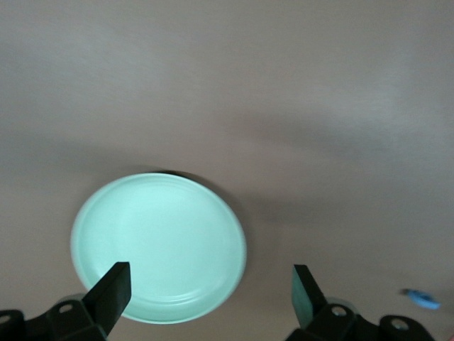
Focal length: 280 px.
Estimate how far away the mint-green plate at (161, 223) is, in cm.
33.3
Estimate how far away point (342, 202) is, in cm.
34.5
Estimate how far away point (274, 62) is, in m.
0.30
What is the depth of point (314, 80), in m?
0.30
